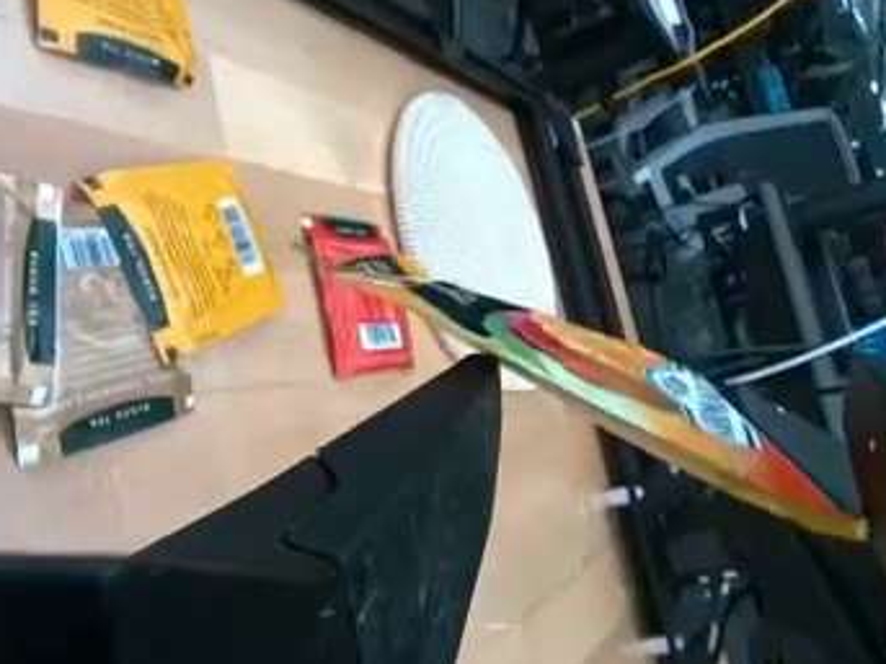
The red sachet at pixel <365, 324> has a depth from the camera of 385 millimeters.
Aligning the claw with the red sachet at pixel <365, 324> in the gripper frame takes 106 millimeters left and 111 millimeters down.
